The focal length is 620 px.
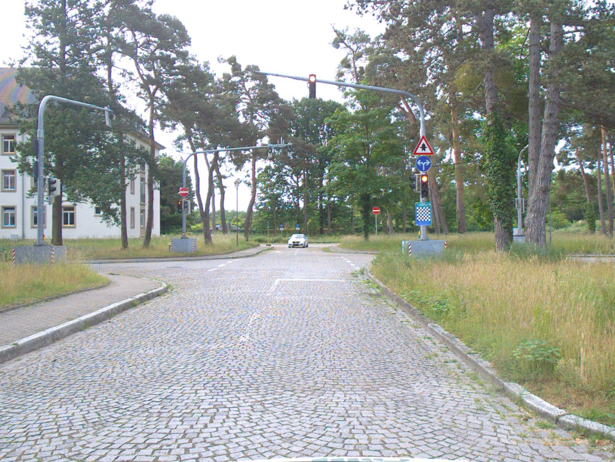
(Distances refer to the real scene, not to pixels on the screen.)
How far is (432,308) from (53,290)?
8.66m

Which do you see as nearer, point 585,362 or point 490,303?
point 585,362

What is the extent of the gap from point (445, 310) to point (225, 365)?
192 inches

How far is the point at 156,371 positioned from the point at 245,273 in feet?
54.2

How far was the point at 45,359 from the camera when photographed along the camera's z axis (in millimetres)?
8351

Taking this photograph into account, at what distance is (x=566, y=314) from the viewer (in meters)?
7.08

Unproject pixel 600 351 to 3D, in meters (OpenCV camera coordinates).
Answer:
(3.01, 1.18, 6.30)

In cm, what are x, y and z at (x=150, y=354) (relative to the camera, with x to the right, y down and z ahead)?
(-203, 153, 814)

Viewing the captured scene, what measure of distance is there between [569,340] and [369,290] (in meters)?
10.5

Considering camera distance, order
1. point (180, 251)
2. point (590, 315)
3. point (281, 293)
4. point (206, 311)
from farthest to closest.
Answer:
point (180, 251), point (281, 293), point (206, 311), point (590, 315)

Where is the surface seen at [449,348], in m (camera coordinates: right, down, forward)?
(2.01, 1.57, 8.72)

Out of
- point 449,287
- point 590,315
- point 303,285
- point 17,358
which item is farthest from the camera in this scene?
point 303,285

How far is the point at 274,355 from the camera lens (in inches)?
307

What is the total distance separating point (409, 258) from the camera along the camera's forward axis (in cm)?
2035

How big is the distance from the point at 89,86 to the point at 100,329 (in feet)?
98.4

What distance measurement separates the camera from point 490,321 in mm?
8525

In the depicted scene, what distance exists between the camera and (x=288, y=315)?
11487 mm

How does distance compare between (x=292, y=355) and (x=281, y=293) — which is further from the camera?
(x=281, y=293)

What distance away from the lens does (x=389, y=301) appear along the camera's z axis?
14859mm

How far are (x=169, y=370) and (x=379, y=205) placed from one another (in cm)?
4740

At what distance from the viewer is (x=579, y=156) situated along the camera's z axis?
75.5m

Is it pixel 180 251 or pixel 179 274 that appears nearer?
pixel 179 274

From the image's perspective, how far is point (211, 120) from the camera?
45622 mm
